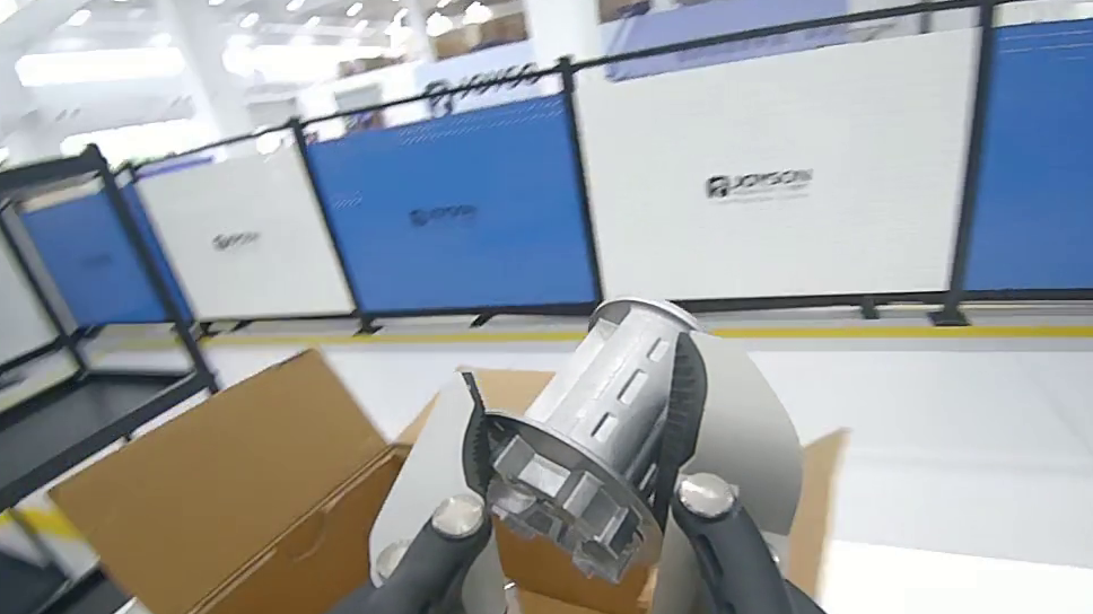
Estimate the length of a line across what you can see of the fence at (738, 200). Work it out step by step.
Physical span: about 111.9 cm
Edges: (728, 34), (745, 308)
Span in pixels = sqrt((745 - 728)^2 + (308 - 34)^2) = 275 px
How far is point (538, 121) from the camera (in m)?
2.322
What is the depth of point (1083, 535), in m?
1.170
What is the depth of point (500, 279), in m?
2.709
